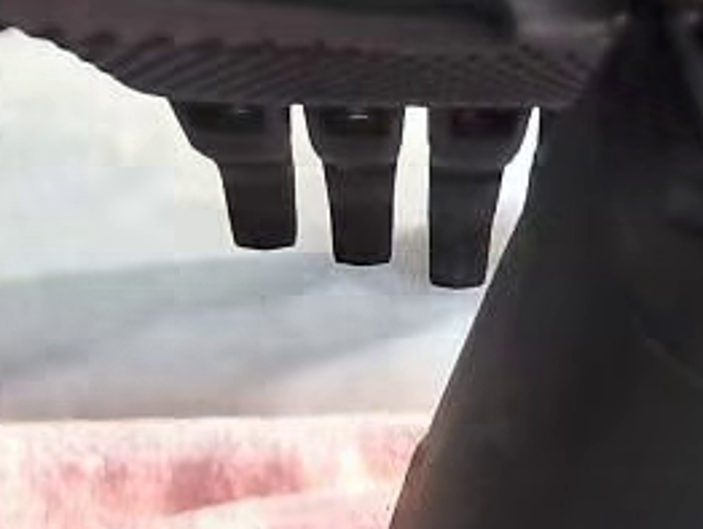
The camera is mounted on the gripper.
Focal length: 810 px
what's the real distance the spot at pixel x=363, y=98 to the spot at pixel x=156, y=143
(in inches) No need to be exact.
7 inches

Does the spot at pixel x=183, y=457 lie beyond 4.2 inches of the camera? Write 1 for yes and 0 for no.
1

So how far is the spot at pixel x=162, y=157 from the spot at pixel x=554, y=302? (in inches) No need to be exact.
8 inches

Give me the depth of the spot at pixel x=497, y=87. (in inches) No need to be exact.
3 inches

Which lies at the greater depth: the spot at pixel x=513, y=487 or the spot at pixel x=156, y=143?
the spot at pixel x=156, y=143

So how far away from us is the spot at pixel x=162, y=157 in this picture? (in inches) No need to be exact.
10 inches

What's the z-distance of the spot at pixel x=363, y=98 from the camera? (in inches) No need to be exact.
3 inches

Would the spot at pixel x=554, y=302 be more than 4 inches from the camera in this shot? Write 1 for yes and 0 for no.
0

